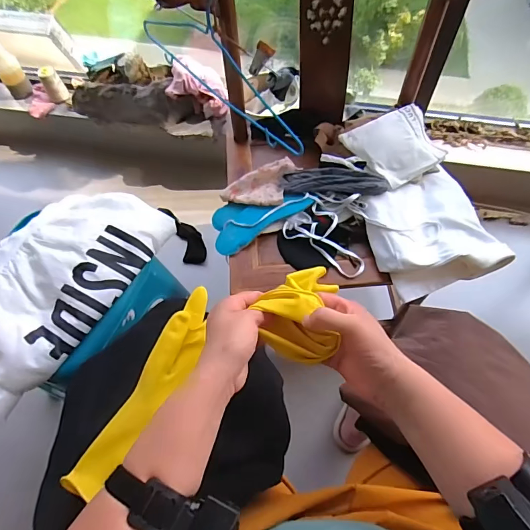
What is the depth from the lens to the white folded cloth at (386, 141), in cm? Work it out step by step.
Edges: (348, 150), (420, 109)
Actual span parallel to the image plane ~ 17.0 cm
Span in pixels = sqrt((420 - 348)**2 + (150 - 109)**2) = 83 px
Focal length ~ 390 px
Distance from the camera = focal length * actual span / span in pixels = 390 * 17.0 / 83 = 79.9 cm
